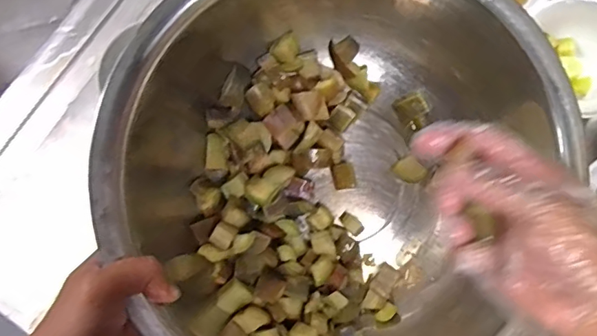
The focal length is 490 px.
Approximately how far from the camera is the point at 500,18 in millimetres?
334

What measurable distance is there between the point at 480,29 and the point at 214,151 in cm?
22.9

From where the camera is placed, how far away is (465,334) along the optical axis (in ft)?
1.146

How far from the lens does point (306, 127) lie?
1.339ft

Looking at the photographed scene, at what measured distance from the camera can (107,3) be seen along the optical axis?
66.8 centimetres

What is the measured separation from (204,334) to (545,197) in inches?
10.72

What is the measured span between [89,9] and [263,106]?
391 mm

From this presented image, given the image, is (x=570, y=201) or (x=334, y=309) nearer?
(x=570, y=201)

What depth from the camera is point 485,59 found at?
357 mm

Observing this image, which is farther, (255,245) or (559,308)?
(255,245)

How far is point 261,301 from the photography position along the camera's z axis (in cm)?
37.9

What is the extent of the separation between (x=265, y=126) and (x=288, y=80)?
0.044 m

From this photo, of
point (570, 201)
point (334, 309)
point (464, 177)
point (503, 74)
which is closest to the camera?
point (570, 201)

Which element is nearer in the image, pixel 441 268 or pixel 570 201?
pixel 570 201

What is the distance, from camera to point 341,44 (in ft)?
1.364

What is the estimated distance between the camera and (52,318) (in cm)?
30.7

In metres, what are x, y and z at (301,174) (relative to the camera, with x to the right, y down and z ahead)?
(0.004, 0.006, 0.419)

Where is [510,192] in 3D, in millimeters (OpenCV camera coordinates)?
(115, 13, 248)

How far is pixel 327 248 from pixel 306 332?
74 mm

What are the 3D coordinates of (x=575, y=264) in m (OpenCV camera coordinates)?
(0.138, 0.048, 0.222)

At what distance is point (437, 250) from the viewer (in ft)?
1.373

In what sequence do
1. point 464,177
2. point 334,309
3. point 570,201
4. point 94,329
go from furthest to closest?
point 334,309 → point 94,329 → point 464,177 → point 570,201

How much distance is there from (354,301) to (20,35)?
95.7 cm
